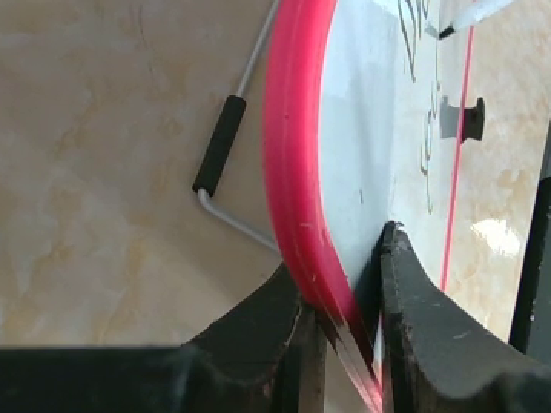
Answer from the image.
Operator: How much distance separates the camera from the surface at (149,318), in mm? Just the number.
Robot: 244
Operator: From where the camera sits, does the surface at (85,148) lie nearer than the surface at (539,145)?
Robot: yes
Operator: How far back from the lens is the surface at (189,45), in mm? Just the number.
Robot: 283
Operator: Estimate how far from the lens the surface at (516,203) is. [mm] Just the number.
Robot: 455
